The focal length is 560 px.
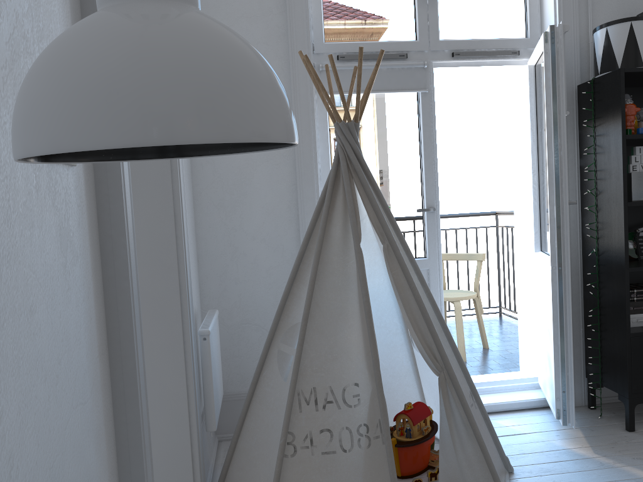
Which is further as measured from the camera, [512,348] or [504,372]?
[512,348]

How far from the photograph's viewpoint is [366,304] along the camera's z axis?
1.87m

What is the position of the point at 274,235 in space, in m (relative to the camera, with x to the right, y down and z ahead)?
(-0.23, -0.05, 2.76)

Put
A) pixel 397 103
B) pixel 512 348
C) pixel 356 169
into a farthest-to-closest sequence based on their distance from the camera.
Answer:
pixel 512 348
pixel 397 103
pixel 356 169

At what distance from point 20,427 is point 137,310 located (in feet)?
1.55

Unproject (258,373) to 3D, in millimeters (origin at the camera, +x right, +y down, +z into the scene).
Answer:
(-241, 490, 2128)

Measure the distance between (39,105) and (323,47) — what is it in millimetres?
2700

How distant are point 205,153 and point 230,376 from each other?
2404 millimetres

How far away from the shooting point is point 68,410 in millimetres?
844

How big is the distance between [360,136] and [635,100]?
56.1 inches

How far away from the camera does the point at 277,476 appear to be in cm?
179

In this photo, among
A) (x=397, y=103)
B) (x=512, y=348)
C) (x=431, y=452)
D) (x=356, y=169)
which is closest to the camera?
(x=356, y=169)

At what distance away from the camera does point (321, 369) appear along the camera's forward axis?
193 cm

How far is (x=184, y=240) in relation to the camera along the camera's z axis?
193 cm

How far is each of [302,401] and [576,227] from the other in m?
1.83

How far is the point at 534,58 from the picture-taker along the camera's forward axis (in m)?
2.81

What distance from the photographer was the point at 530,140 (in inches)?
117

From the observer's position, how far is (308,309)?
1.94 meters

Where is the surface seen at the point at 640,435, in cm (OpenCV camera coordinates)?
(147, 87, 256)

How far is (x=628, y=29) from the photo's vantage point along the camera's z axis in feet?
8.39

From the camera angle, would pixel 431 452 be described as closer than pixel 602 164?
Yes

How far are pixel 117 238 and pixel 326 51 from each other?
6.85ft

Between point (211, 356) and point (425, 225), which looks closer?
point (211, 356)
